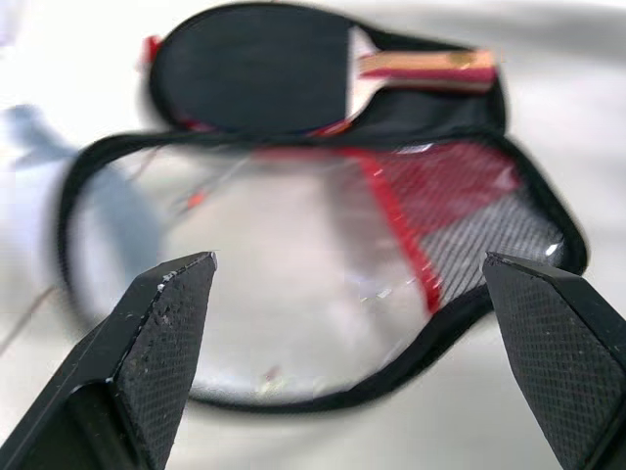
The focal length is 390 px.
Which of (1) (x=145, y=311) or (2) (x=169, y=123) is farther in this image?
(2) (x=169, y=123)

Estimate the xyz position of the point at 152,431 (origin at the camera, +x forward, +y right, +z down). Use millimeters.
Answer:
(64, -27, 32)

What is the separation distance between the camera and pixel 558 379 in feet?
0.230

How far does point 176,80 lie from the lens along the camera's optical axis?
0.290 m

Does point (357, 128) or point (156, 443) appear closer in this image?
point (156, 443)

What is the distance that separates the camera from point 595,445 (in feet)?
0.200

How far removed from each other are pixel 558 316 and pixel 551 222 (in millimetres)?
190

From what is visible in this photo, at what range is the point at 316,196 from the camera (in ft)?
0.818

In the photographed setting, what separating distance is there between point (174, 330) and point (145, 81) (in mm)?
284

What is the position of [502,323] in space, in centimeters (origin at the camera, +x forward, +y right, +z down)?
(9.3, 4.6, 2.1)

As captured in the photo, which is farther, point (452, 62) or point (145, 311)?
point (452, 62)

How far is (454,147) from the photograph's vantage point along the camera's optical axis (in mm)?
262

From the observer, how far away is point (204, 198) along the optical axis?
0.244 metres

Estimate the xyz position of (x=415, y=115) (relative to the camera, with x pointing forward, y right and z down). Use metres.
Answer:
(0.285, 0.077, -0.092)

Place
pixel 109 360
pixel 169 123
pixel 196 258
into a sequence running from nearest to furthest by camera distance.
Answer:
pixel 109 360, pixel 196 258, pixel 169 123

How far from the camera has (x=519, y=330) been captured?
8.4 cm

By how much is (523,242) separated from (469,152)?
0.234 ft

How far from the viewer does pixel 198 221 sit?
235 millimetres

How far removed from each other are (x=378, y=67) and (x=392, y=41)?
4.3 centimetres

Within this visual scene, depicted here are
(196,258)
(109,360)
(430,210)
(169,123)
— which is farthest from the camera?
(169,123)

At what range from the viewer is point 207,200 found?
0.243m

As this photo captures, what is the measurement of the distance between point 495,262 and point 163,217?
19.4cm

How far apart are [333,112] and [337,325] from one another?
0.158m
